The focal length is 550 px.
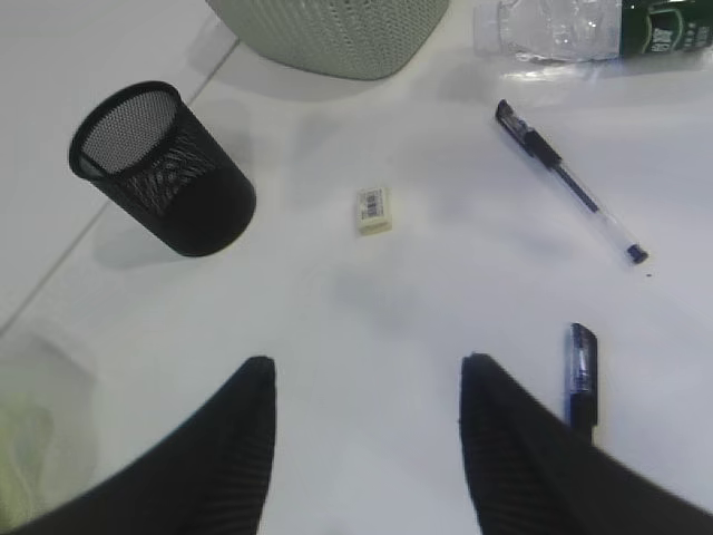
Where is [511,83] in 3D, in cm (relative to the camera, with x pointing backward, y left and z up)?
(-40.3, -11.3, 12.2)

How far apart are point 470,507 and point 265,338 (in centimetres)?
16.1

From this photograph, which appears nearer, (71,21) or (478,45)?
(478,45)

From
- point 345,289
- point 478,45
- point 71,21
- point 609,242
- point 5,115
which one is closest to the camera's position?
point 609,242

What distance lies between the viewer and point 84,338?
16.17 inches

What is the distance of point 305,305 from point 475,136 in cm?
16.8

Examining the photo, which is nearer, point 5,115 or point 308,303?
point 308,303

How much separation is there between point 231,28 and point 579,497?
0.498 metres

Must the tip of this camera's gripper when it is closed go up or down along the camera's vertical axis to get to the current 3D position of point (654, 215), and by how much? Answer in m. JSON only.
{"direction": "up", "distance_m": 0.051}

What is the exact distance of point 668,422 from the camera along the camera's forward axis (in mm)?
265

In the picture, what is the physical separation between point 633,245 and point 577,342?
0.065m

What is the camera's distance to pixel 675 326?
28.5cm

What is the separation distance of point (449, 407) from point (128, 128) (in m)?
0.288

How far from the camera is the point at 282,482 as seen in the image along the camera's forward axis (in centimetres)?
30.9

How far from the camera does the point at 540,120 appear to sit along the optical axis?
37.8 cm

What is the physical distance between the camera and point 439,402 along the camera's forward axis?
30.3cm

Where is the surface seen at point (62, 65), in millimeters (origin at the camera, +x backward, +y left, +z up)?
(-626, 334, 208)

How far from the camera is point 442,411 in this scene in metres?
0.300

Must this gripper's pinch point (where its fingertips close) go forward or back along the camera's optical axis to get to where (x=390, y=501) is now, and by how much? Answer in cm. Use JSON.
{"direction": "forward", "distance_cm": 16.5}

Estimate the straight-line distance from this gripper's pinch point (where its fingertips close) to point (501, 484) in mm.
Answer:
37

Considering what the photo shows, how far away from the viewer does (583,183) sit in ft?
1.126

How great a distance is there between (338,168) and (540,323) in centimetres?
19.0

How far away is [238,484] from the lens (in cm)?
9.2

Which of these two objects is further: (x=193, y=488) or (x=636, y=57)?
(x=636, y=57)

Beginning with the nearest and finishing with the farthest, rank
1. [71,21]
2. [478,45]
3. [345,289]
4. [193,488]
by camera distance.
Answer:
[193,488] → [345,289] → [478,45] → [71,21]

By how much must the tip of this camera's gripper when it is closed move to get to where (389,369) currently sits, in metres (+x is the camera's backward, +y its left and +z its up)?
(-0.201, -0.016, -0.039)

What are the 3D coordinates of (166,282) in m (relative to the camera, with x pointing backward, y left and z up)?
(-0.413, 0.144, -0.025)
